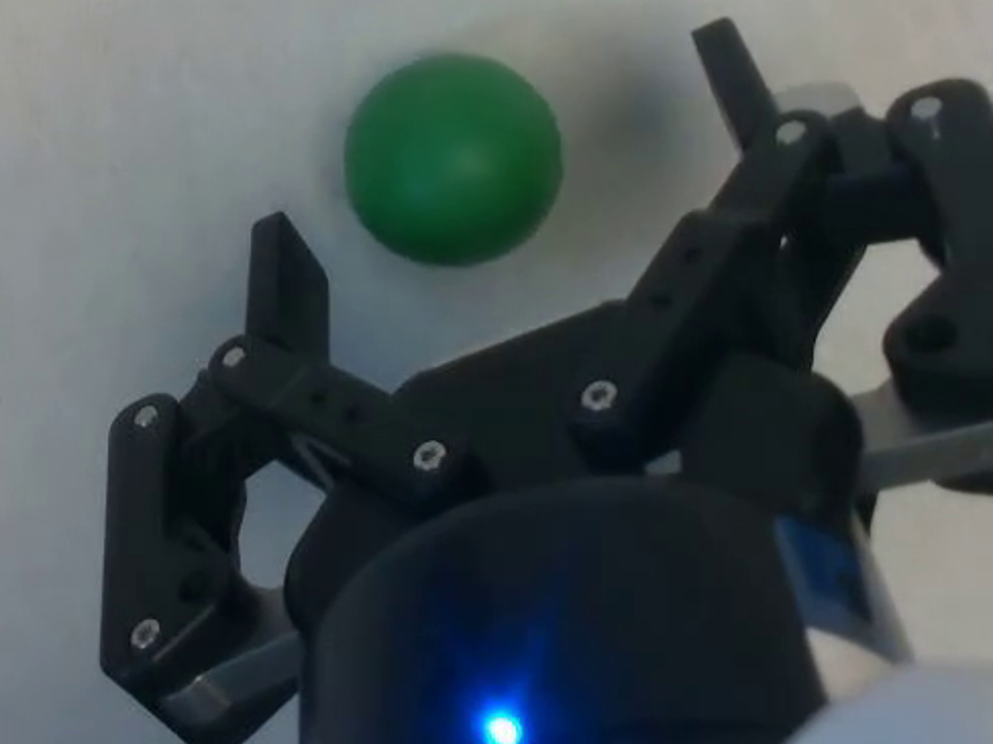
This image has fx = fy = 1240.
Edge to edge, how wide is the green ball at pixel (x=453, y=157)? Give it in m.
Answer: 0.043 m, roughly.
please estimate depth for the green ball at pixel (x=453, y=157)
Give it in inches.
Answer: I'd say 9.2 in.
